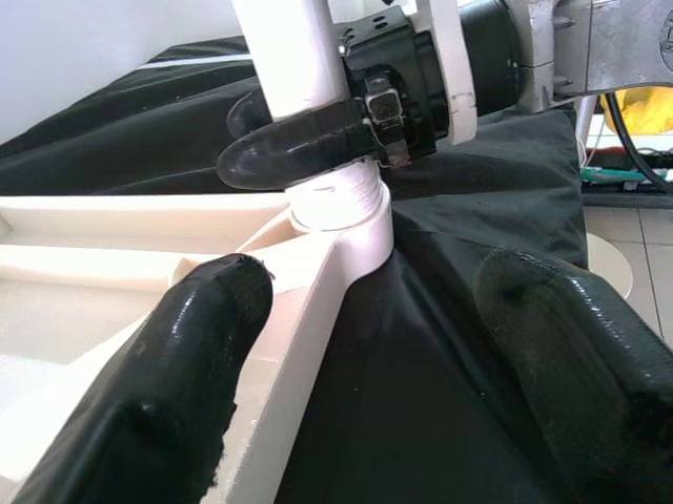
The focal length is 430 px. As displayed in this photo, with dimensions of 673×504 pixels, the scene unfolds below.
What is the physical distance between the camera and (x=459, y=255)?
256mm

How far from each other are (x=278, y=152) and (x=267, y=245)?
0.083 metres

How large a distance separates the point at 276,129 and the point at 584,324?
135 mm

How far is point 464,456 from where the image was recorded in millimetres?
173

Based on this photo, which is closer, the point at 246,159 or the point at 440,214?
the point at 246,159

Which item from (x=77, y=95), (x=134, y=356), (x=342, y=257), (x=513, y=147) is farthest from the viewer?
(x=77, y=95)

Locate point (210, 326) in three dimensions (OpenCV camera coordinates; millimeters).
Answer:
(-21, 12, 70)

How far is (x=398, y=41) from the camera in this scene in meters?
0.165

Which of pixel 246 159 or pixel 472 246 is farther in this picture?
pixel 472 246

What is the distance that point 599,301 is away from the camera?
0.068 metres

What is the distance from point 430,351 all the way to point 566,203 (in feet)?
0.493

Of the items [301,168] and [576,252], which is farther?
[576,252]

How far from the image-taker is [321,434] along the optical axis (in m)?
0.190

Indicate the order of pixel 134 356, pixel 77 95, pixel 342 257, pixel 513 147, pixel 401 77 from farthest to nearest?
pixel 77 95 > pixel 513 147 > pixel 342 257 > pixel 401 77 > pixel 134 356

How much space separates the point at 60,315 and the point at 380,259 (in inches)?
8.50

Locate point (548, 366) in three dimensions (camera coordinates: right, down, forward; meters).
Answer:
(0.036, 0.020, 0.073)

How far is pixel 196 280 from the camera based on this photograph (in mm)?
79

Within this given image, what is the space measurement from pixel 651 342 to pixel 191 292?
0.236 feet

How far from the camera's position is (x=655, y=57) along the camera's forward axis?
0.493 feet

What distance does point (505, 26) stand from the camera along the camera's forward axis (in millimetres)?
158

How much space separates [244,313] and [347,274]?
167 millimetres

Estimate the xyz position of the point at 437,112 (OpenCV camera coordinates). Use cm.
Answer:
(3.9, -5.6, 17.3)

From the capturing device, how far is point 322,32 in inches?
6.25
